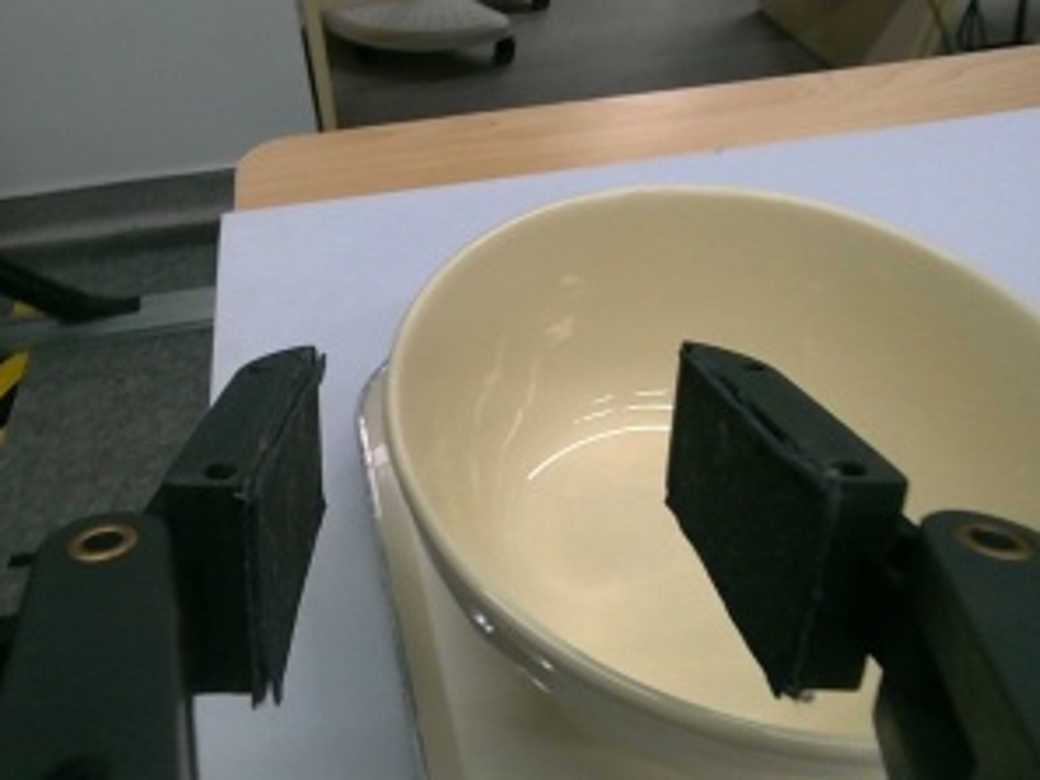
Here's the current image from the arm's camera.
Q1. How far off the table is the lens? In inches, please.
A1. The camera is at 6.5 inches.

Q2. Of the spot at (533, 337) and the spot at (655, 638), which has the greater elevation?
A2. It's the spot at (533, 337).

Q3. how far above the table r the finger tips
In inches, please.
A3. The drop is 3.1 inches.

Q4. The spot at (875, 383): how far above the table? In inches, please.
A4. Its height is 1.6 inches.

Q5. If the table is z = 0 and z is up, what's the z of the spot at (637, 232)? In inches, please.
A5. It's 2.4 inches up.

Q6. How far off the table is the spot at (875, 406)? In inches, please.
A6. It's 1.4 inches up.

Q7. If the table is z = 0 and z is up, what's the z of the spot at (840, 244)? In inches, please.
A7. Its height is 2.5 inches.

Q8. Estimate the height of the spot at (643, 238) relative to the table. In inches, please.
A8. Its height is 2.4 inches.

